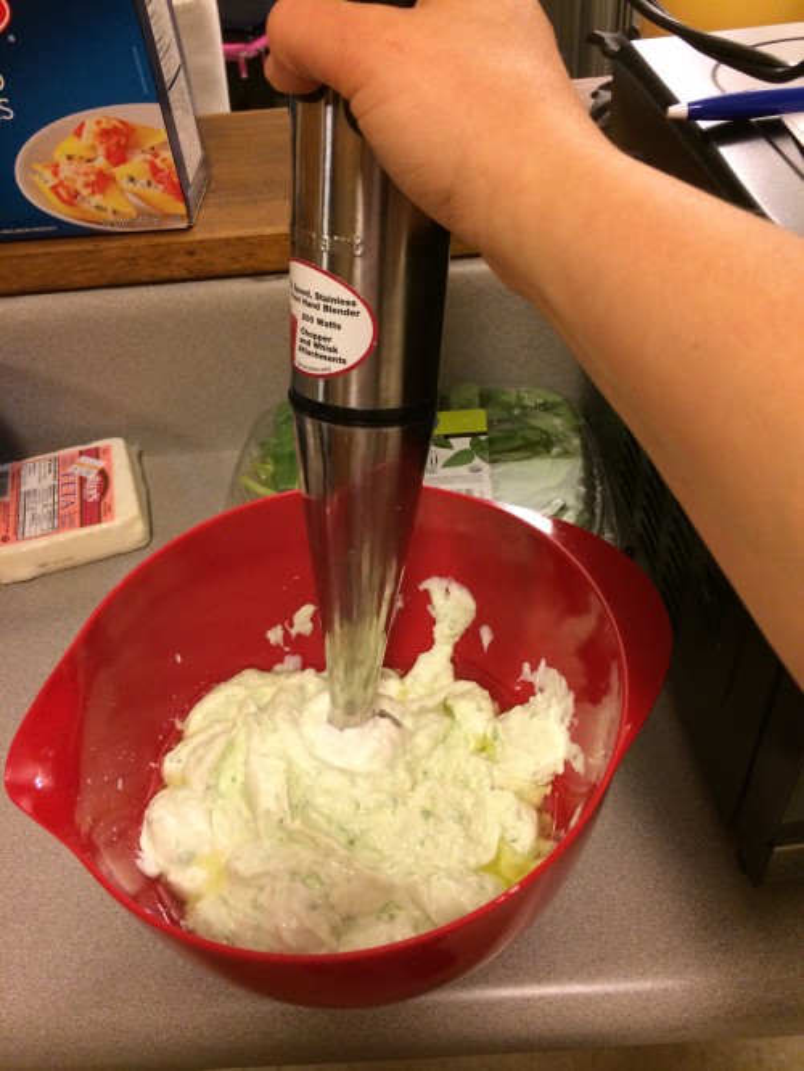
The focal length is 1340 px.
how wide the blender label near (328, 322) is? Roughly 0.04 m.
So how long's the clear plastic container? Roughly 0.22 m.
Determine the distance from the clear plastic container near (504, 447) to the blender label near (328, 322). Roughly 0.34 m.
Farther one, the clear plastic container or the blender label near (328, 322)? The clear plastic container.
